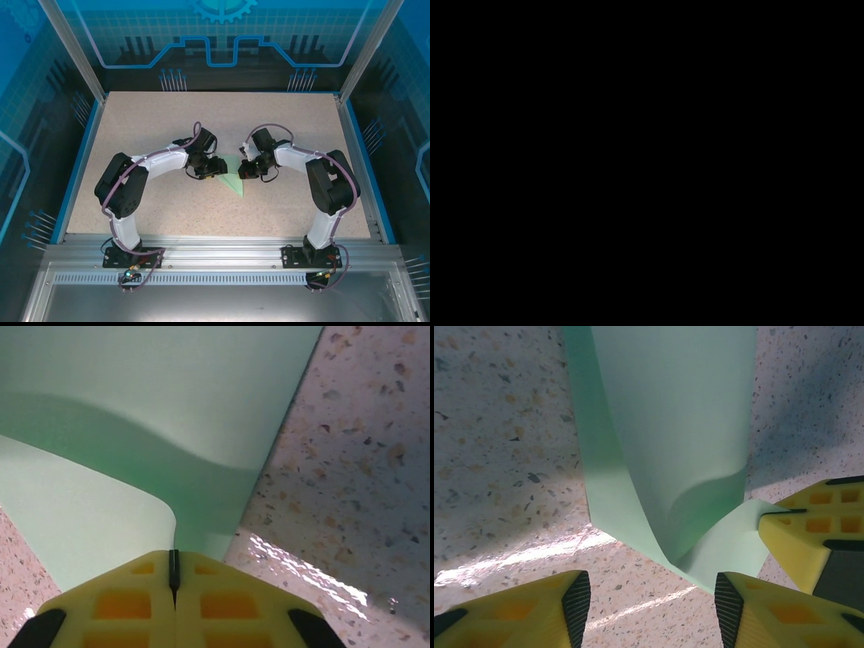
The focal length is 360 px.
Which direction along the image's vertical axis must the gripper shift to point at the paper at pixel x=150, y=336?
Up
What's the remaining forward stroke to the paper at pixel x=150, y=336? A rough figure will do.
3 cm
